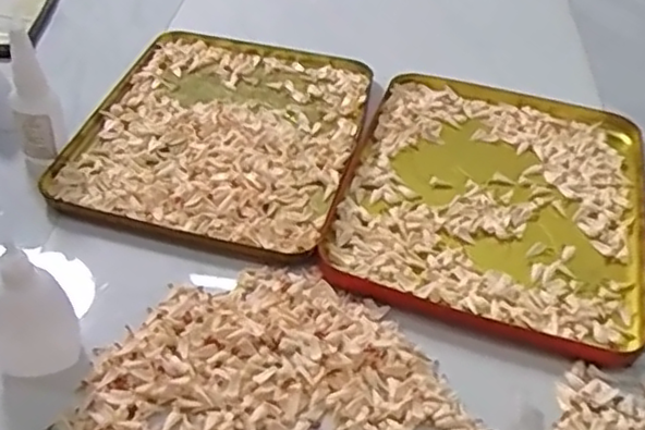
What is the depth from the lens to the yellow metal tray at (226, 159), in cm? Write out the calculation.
Opposite edges: (71, 138), (339, 199)
Real size across the view ≈ 21.6 cm
Size in the image = √((339 − 71)² + (199 − 138)²) = 275 px
Focal length ≈ 700 px
Depth = focal length × real size / size in the image = 700 × 21.6 / 275 = 55.0 cm
